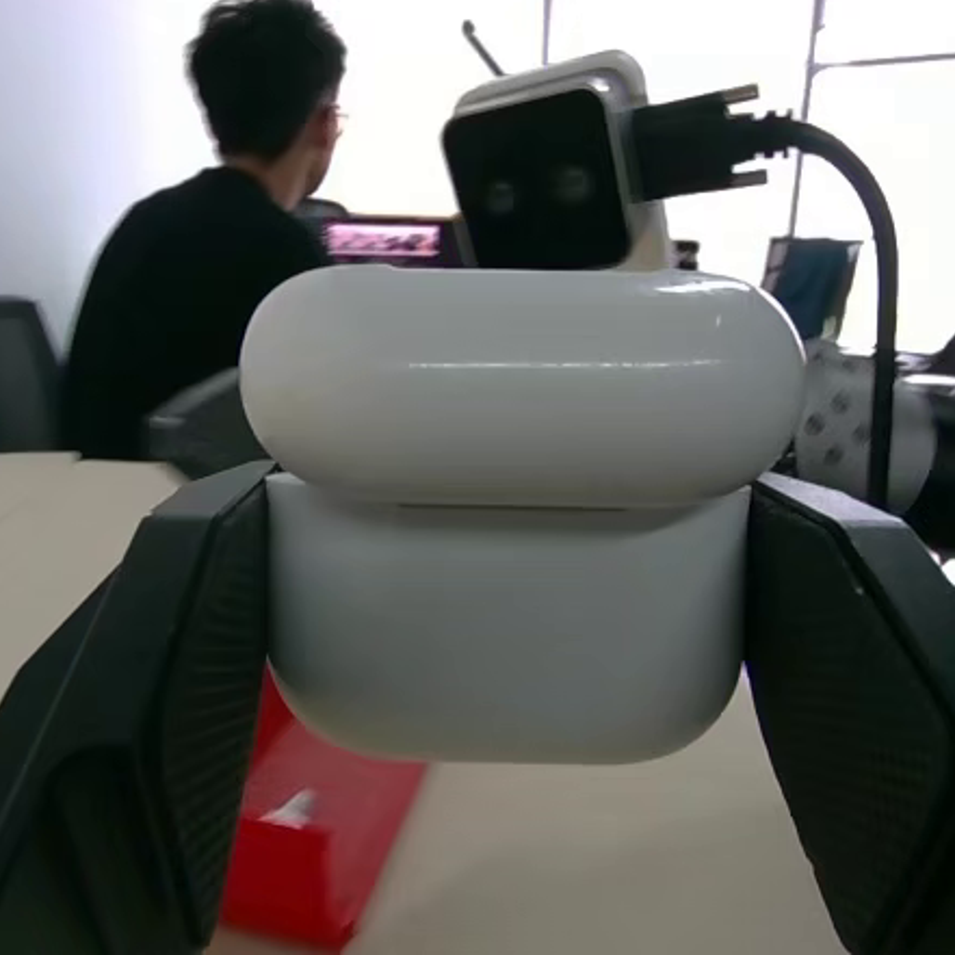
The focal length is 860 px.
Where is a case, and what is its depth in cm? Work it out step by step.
Location: (512, 590)
Edge pixels: (522, 271), (522, 763)
Size in pixels = 763 - 271 = 492 px
Actual size ≈ 5.0 cm
Depth = focal length * actual size / size in pixels = 860 * 5.0 / 492 = 8.7 cm
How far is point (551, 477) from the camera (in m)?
0.080
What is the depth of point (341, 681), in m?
0.088
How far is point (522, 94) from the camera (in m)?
0.189
